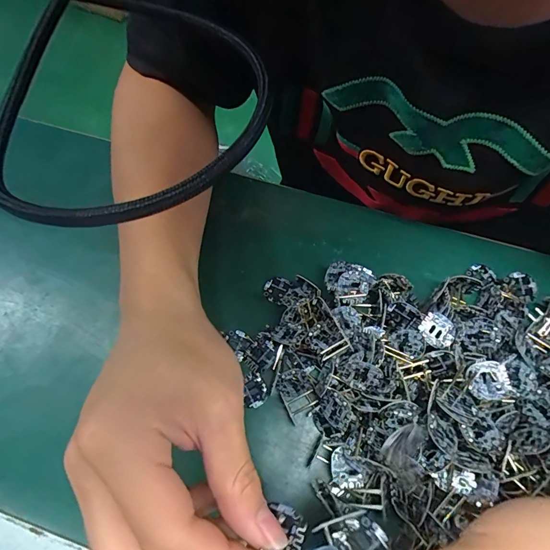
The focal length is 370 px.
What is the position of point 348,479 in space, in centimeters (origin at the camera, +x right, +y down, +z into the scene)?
(4.4, 12.3, 22.1)

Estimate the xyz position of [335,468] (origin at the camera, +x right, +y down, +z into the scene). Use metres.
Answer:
(0.037, 0.118, 0.223)

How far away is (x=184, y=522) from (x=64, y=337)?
20.6 centimetres

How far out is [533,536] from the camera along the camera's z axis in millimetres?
132

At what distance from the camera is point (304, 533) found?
15.1 centimetres

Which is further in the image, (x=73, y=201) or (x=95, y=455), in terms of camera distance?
(x=73, y=201)

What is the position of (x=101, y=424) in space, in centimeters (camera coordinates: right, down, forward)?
(-6.0, 5.2, 12.7)

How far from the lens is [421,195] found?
10.90 inches

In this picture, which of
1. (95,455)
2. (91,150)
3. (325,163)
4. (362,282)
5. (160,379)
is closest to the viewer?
(95,455)

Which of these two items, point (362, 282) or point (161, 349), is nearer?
point (161, 349)

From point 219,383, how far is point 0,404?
0.676ft

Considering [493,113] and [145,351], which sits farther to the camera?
[493,113]

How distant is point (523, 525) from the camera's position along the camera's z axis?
0.446 ft

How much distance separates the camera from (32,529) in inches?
9.02

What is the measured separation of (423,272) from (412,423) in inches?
5.12

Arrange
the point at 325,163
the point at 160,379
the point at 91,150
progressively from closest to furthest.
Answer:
the point at 160,379 → the point at 325,163 → the point at 91,150

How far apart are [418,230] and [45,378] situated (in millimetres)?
320

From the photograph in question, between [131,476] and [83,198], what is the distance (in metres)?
0.331

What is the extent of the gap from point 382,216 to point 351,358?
0.146 m

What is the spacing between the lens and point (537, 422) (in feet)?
0.745

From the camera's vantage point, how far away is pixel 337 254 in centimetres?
30.4

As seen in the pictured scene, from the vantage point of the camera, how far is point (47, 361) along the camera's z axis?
0.886 ft

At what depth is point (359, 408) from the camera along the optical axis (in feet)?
0.735
